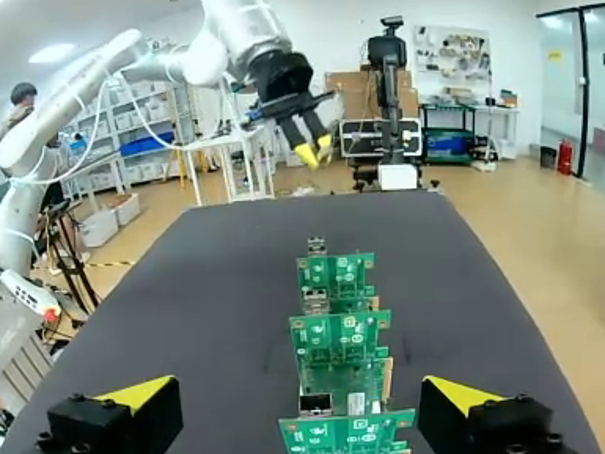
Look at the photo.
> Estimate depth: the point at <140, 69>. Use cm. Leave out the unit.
56.5
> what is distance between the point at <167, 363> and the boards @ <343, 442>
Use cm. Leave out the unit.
30.5
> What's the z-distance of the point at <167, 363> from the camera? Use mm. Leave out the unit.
367
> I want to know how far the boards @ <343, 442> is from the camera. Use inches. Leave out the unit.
5.5
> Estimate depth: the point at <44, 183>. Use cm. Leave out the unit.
67.6
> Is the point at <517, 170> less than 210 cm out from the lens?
No.
